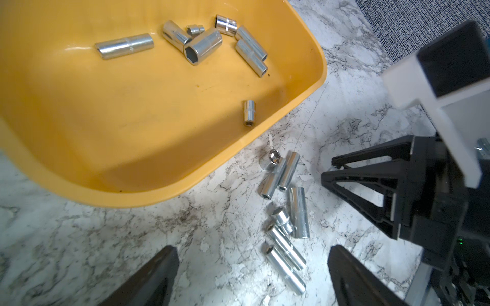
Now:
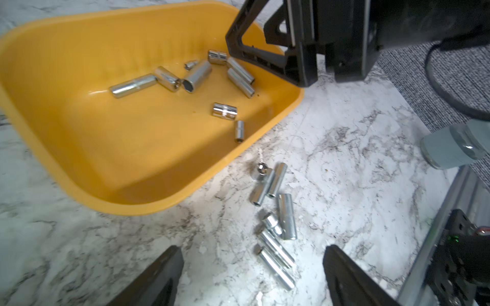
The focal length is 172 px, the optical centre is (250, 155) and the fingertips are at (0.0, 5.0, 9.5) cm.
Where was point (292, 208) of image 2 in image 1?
[304, 203]
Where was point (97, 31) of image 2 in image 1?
out of view
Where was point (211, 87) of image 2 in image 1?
[217, 60]
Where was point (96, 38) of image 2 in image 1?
out of view
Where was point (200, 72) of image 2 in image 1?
[207, 40]
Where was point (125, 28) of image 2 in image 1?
out of view
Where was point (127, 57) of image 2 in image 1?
[118, 9]
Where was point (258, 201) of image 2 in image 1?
[267, 194]
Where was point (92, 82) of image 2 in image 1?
[72, 35]
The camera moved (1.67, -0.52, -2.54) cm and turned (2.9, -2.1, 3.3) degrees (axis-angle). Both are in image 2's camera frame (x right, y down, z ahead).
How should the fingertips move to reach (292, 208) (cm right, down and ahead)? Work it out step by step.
In image 1: (304, 203)
Lens distortion: small
Corrected for the turn = (304, 203) rotated by (-2.9, 2.1, -3.3) degrees = (315, 210)
Disparity in x = 315 - 292 = 23 px
Pixels from centre = 315 - 250 = 65 px
Depth = (focal length * move right - pixels from centre * move ahead) / disparity = (172 * 1.67 - 65 * (-2.54)) / 23 = (287.24 - (-165.1)) / 23 = 452.34 / 23 = 19.7 cm
Right of the camera: about 4.9 cm
Down from the camera: about 5.7 cm
From the fingertips = (right, down, depth) - fingertips = (4.9, 5.7, 19.7) - (0.0, 5.0, 9.5) = (4.9, 0.7, 10.2) cm
Between the fingers? no
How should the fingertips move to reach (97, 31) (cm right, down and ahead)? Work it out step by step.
In image 1: out of view, so can't triangulate
Depth by eye: about 14.3 cm
Right of the camera: about -12.8 cm
Down from the camera: about -9.7 cm
From the fingertips = (right, down, depth) - fingertips = (-12.8, -9.7, 14.3) - (0.0, 5.0, 9.5) = (-12.8, -14.7, 4.8) cm
Between the fingers? no
